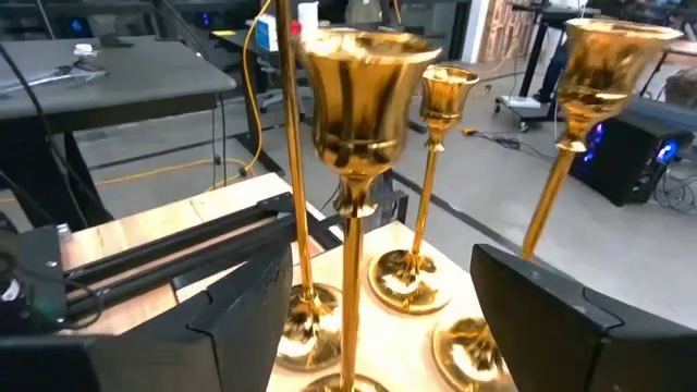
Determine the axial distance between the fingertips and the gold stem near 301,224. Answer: 7.5 cm.
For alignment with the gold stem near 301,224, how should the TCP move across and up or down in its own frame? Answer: Left by 4.0 cm / down by 2.5 cm.
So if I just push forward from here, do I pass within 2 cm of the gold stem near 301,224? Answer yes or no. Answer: No.
